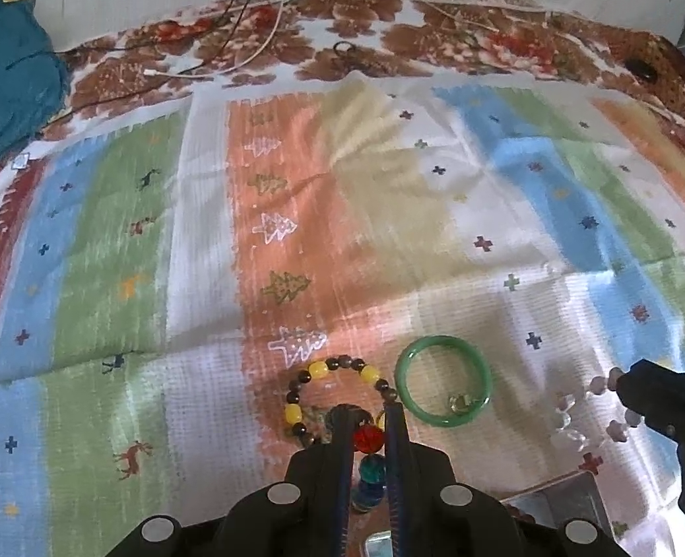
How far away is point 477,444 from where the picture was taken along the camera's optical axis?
263mm

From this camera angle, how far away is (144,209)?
1.311ft

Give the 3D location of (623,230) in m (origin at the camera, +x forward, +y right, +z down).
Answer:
(0.400, 0.334, -0.066)

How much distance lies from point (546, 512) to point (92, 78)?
0.910 metres

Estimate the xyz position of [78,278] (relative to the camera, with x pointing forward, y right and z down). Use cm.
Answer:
(34.3, -26.3, -0.6)

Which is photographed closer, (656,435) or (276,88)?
(656,435)

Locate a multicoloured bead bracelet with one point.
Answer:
[369, 457]

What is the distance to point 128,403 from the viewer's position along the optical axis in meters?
0.263

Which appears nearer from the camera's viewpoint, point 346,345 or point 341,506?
point 341,506

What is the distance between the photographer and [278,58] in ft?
2.049

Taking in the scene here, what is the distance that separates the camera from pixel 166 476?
9.31 inches

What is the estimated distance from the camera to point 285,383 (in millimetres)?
290

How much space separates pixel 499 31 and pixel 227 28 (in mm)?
562

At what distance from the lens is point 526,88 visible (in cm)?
61.8

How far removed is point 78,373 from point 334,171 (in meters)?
0.325

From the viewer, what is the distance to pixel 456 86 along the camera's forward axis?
591 mm

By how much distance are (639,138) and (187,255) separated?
0.751 metres

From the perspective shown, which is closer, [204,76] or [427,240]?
[427,240]
